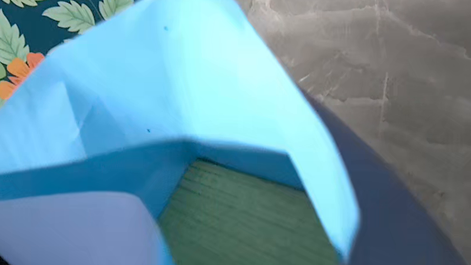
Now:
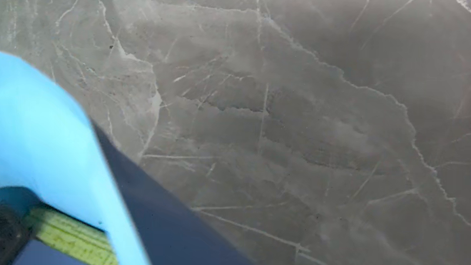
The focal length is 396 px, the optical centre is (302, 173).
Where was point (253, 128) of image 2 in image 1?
[373, 114]
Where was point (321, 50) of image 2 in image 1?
[442, 32]
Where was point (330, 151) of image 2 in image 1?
[454, 129]
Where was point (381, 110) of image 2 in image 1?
out of view
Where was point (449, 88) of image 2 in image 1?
out of view
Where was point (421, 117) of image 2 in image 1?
out of view
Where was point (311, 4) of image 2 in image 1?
out of view
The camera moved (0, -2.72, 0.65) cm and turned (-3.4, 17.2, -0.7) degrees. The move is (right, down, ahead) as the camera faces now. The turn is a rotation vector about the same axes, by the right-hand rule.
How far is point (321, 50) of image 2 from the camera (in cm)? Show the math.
Match in image 1: (442, 32)
Lens distortion: small, but non-square pixels can throw off triangulation
Estimated depth ≈ 28.2 cm
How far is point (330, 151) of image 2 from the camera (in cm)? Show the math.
Match in image 1: (454, 129)
Lens distortion: small
Without the rotation = (454, 129) rotated by (3.4, -17.2, 0.7) degrees = (330, 110)
Shift in y = 110 - 151 = -41 px
Pixels from centre = 110 - 173 = -63 px
Depth = (focal length * move down - pixels from centre * move ahead) / shift = (396 * (-2.72) - (-63) * 0.65) / (-41) = (-1077.12 - (-40.95)) / (-41) = -1036.17 / (-41) = 25.3 cm
